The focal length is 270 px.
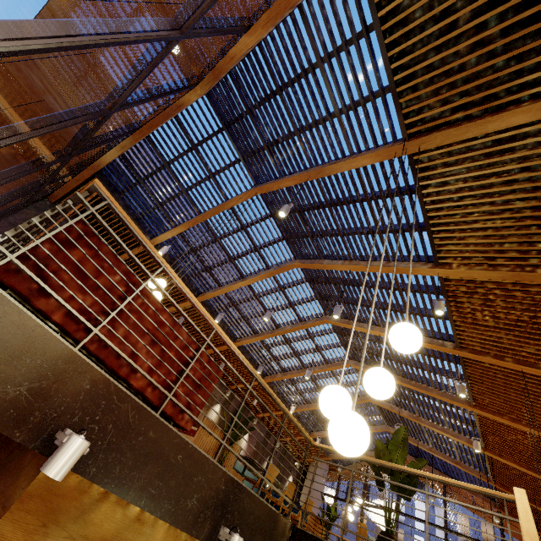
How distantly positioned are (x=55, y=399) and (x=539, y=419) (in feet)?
32.8

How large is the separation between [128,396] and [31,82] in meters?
9.21

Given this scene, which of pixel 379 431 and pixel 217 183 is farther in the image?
pixel 379 431

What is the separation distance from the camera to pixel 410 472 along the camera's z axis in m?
3.77

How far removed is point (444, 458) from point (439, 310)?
10.9m

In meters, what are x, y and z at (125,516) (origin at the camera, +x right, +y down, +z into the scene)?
(-1.84, 3.13, 3.44)

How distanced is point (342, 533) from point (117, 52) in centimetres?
1032

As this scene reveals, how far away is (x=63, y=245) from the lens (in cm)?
229

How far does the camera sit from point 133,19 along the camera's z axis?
292 cm

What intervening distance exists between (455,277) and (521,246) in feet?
4.26

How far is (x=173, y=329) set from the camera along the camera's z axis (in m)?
2.99

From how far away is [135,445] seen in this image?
2402mm

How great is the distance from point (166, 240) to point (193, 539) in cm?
767

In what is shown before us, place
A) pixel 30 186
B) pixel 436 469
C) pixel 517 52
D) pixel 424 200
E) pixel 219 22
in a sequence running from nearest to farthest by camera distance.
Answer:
pixel 517 52
pixel 219 22
pixel 424 200
pixel 30 186
pixel 436 469

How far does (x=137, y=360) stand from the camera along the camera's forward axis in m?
2.64

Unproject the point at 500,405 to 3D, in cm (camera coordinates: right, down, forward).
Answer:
(624, 367, 736)

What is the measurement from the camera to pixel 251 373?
3.74m

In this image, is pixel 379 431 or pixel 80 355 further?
pixel 379 431

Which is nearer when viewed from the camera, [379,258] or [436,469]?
[379,258]

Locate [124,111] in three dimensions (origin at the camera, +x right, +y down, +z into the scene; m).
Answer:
(-3.89, -4.25, 7.21)

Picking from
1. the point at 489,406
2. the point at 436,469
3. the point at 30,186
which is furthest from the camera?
the point at 436,469

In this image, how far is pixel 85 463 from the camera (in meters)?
2.10

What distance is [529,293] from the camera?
193 inches
